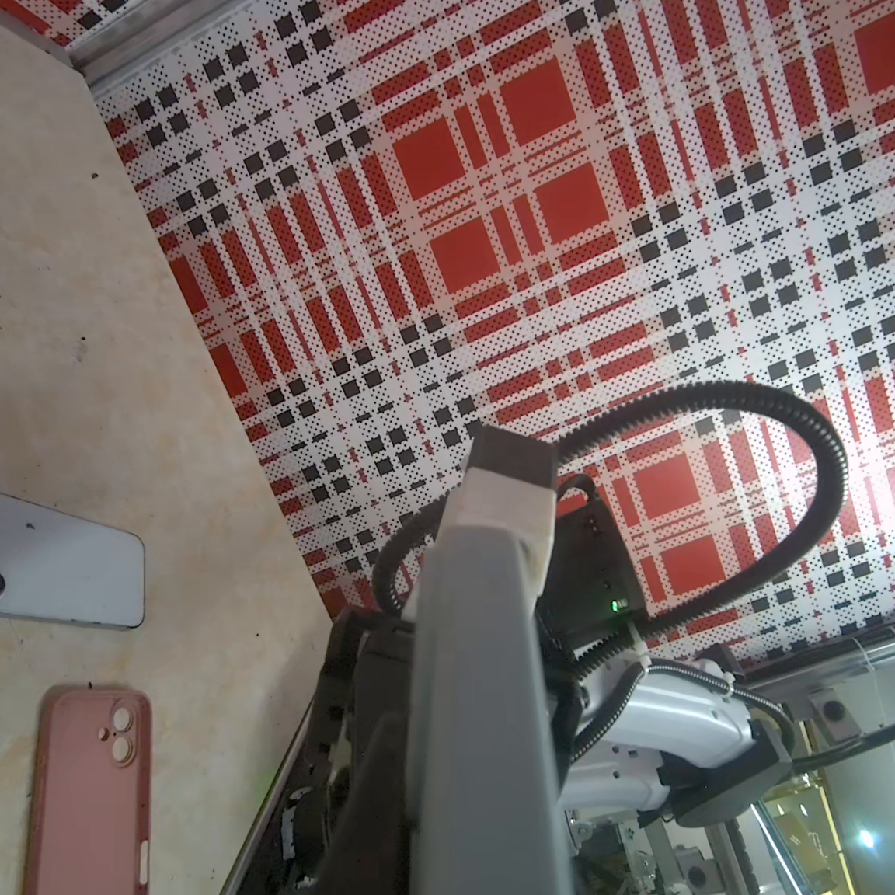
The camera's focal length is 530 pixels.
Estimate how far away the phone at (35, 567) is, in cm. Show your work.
Real span ≈ 6.8 cm
Opposite edges: (28, 617), (45, 507)
Span in pixels = √((45 − 28)² + (617 − 507)²) = 111 px
Distance = focal length × real span ÷ span in pixels = 530 × 6.8 ÷ 111 = 32.5 cm
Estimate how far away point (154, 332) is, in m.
0.548
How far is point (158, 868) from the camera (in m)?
0.352
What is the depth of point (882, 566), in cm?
70.0
